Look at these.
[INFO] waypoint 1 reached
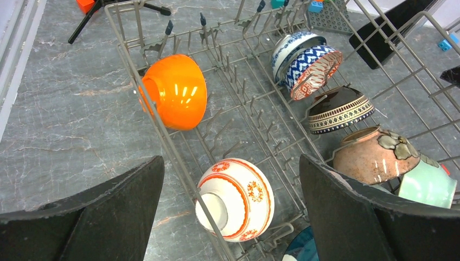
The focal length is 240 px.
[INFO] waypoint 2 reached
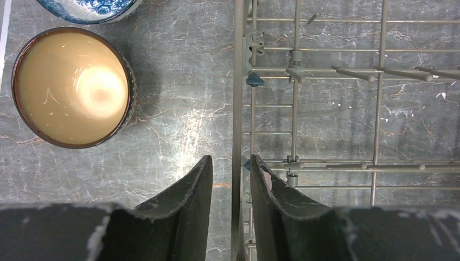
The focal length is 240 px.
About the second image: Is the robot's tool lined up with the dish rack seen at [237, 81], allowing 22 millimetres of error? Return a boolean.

false

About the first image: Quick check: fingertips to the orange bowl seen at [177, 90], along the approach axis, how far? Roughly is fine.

Approximately 159 millimetres.

